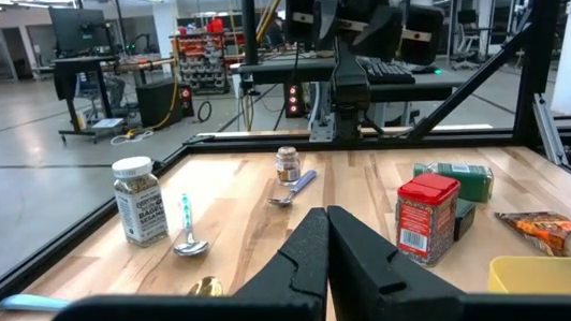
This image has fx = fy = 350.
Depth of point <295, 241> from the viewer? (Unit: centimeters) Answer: 8.0 cm.
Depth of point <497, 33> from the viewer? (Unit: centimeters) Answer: 440.8 cm.
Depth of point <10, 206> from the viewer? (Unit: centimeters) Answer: 265.3 cm.
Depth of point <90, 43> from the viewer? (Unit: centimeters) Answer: 402.0 cm.
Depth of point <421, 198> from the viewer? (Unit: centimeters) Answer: 35.0 cm.
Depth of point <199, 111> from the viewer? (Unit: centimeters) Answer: 486.6 cm.
